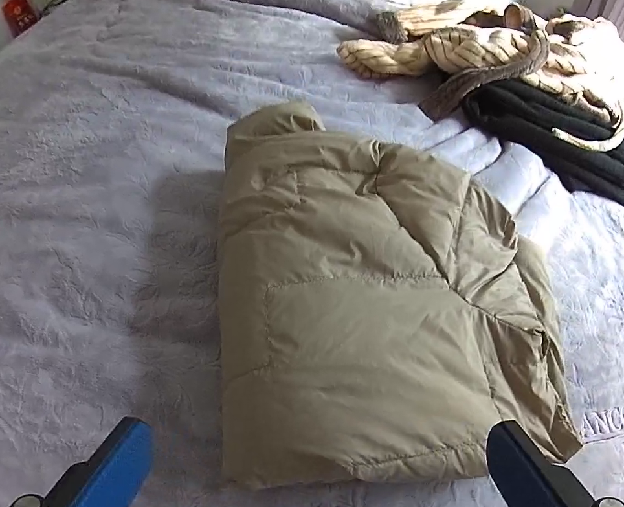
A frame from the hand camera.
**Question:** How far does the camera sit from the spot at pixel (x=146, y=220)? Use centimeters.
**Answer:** ~42.0 centimeters

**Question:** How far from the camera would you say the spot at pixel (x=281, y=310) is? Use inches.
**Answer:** ~10.3 inches

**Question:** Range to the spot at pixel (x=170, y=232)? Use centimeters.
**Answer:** ~41.1 centimeters

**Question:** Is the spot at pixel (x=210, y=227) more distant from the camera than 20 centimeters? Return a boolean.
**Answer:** true

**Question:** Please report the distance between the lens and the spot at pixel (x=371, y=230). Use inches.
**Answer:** ~11.6 inches

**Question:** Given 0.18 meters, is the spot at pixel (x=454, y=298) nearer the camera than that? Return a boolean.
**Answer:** false

